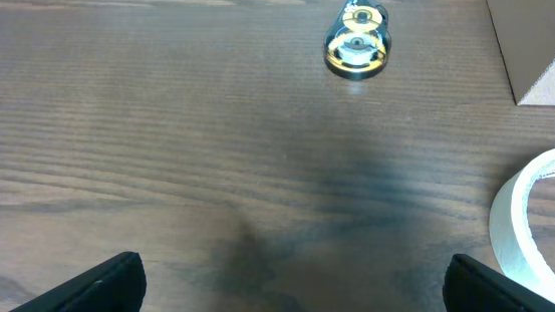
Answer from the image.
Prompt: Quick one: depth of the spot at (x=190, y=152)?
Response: The camera is 0.214 m from the spot at (x=190, y=152).

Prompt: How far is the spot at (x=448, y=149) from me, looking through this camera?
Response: About 0.191 m.

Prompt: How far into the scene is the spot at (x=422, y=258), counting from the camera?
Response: Around 0.165 m.

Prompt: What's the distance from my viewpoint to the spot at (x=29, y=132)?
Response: Looks like 0.241 m.

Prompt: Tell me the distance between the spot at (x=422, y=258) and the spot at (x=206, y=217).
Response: About 0.120 m apart.

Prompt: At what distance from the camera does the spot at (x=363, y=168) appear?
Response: The depth is 0.193 m.

